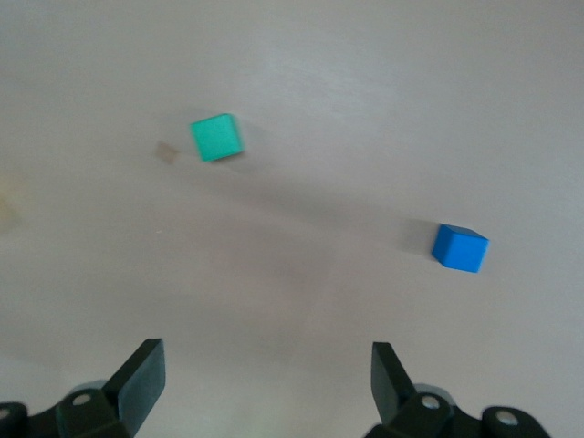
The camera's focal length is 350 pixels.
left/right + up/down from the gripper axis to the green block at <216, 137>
left by 0.082m and up by 0.130m
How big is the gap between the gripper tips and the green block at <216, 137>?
roughly 0.325m
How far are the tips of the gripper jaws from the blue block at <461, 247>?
roughly 0.382m
